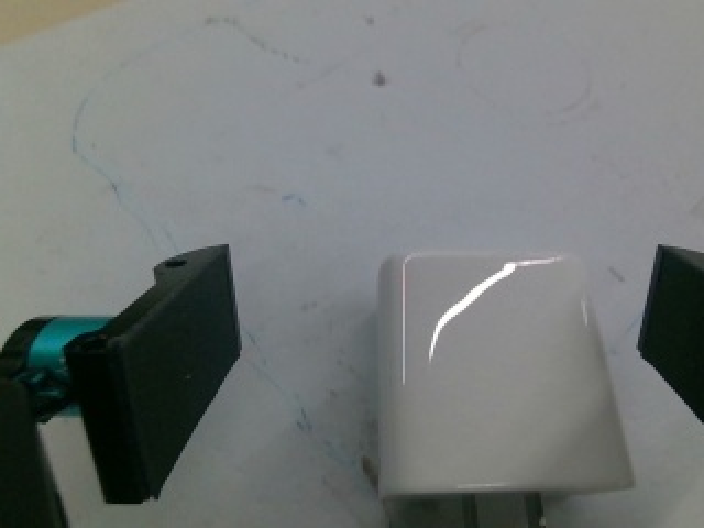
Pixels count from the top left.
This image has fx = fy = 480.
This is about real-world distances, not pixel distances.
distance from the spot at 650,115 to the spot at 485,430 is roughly 13.9 cm
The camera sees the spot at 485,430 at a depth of 8.5 cm.
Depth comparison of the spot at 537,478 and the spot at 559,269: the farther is the spot at 559,269.
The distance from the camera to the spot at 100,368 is 6.4 cm.
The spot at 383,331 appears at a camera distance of 9.8 cm.
